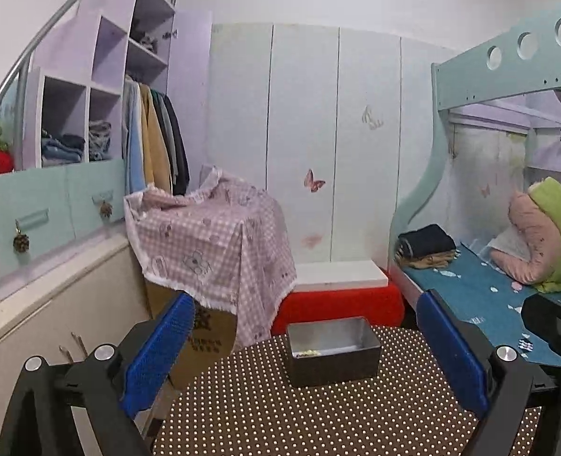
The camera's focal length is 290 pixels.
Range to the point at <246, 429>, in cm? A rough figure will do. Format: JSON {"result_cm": 34}
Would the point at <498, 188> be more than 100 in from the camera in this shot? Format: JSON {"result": false}
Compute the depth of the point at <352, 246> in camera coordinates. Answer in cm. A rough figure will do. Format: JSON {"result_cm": 180}
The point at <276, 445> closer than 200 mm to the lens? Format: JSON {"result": false}
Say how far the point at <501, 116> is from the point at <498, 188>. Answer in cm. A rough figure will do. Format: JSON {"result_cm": 54}
